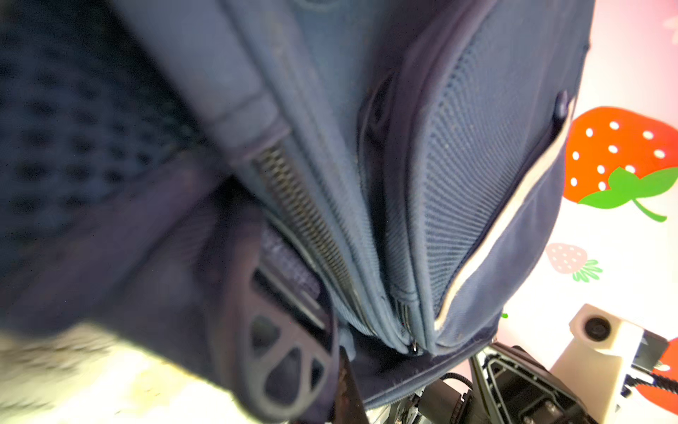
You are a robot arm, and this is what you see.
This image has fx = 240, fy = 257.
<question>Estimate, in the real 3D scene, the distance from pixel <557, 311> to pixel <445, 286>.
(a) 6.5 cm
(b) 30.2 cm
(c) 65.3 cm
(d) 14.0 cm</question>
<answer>(c)</answer>
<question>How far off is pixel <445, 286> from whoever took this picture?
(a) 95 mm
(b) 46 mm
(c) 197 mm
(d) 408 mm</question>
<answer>(a)</answer>
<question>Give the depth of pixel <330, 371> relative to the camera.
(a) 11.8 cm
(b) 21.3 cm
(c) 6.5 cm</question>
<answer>(c)</answer>
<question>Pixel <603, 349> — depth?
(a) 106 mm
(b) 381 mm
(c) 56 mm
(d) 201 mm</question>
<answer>(d)</answer>
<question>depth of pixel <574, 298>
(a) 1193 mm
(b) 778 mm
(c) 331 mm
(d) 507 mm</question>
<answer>(d)</answer>
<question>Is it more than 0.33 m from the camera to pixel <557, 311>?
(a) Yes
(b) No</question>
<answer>(a)</answer>
